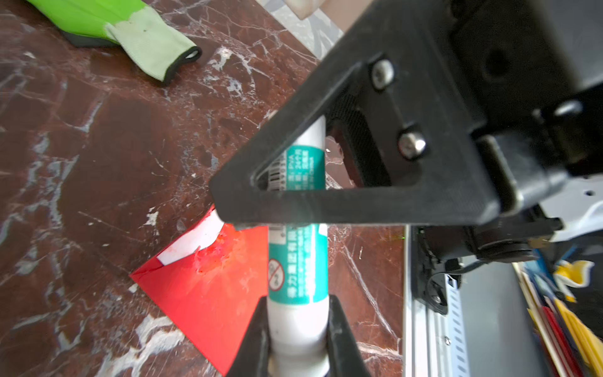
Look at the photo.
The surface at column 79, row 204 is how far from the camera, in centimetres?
~15.9 centimetres.
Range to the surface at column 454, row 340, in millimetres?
~310 millimetres.
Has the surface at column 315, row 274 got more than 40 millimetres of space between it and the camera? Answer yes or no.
Yes.
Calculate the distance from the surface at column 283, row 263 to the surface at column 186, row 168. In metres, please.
~0.181 metres.
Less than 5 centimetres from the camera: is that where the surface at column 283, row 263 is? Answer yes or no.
No.
